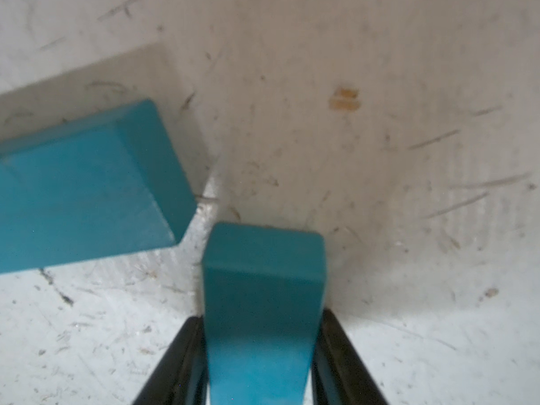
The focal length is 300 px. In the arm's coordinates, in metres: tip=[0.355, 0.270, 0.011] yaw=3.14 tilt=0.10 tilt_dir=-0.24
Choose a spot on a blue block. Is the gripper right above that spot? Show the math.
Blue block: pixel (74, 192)
Spot straight below the gripper: (250, 337)
Offset right in the picture ≈ -0.036 m
Offset up in the picture ≈ 0.054 m
Picture right, in the arm's axes = (cos(yaw), sin(yaw)) = (cos(3.14), sin(3.14)) = (-1.000, 0.002)
Picture up, in the arm's axes = (-sin(yaw), cos(yaw)) = (-0.002, -1.000)
Move = offset right × picture right + offset up × picture up = -0.036 × (-1.000, 0.002) + 0.054 × (-0.002, -1.000) = (0.036, -0.054) m
Goal = tip + move = (0.355, 0.270) + (0.036, -0.054) = (0.391, 0.216) m
Length of the move = √(0.036² + (-0.054)²) = 0.065 m
Lined up (within 0.02 m)? 0.065 ≥ 0.02, so no
